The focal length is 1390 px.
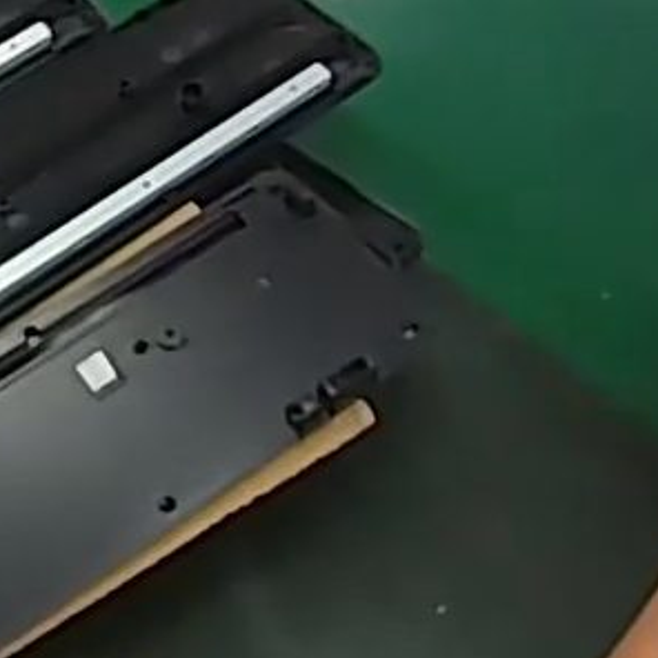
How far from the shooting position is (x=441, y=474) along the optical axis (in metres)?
0.568

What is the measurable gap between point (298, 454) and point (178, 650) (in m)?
0.087

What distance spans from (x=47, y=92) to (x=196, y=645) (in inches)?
9.99

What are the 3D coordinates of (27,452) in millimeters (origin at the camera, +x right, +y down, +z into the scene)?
(-111, 46, 509)

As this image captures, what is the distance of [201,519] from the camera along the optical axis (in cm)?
49.7

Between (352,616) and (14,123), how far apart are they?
0.258m

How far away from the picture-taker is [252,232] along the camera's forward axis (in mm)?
556

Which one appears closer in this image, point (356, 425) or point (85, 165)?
point (356, 425)

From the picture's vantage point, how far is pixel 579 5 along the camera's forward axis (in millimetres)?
726

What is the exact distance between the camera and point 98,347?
1.733 ft

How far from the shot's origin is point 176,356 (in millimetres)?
529

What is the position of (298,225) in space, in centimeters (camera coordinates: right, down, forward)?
(-1.2, -4.1, 55.8)

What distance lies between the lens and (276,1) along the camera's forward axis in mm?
642

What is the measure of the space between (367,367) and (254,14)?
209mm

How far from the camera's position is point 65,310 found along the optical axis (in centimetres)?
53.9

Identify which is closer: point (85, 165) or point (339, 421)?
point (339, 421)

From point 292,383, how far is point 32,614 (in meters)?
0.126

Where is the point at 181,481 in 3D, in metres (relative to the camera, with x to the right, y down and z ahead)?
(-0.053, 0.055, 0.502)

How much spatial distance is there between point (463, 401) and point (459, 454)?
0.88 inches

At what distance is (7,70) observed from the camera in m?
0.619
